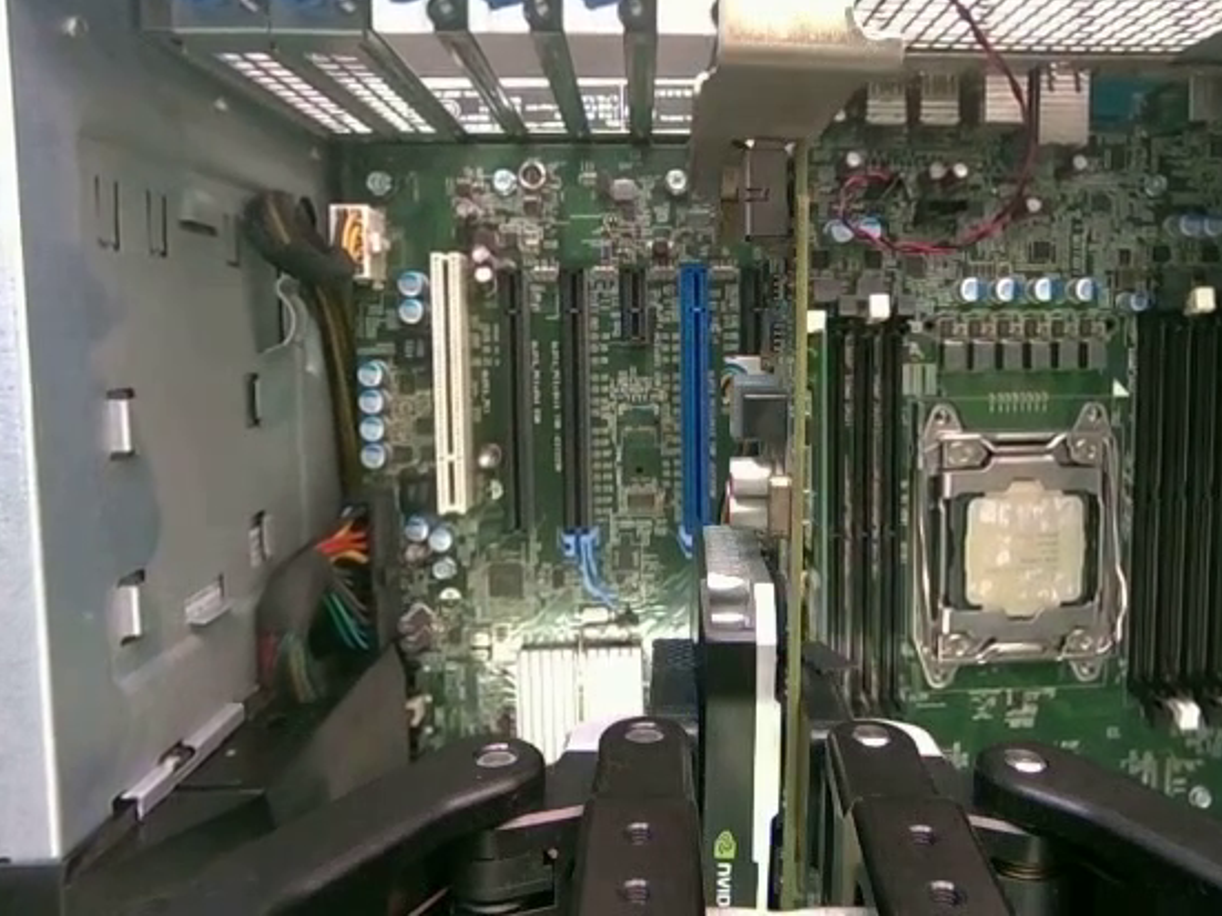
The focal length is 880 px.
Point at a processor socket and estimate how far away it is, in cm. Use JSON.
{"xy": [1025, 540], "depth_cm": 30.8}
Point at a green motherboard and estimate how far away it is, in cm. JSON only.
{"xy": [615, 429], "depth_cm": 30.3}
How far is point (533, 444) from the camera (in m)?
0.300
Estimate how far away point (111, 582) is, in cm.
17.4
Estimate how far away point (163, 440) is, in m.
0.194
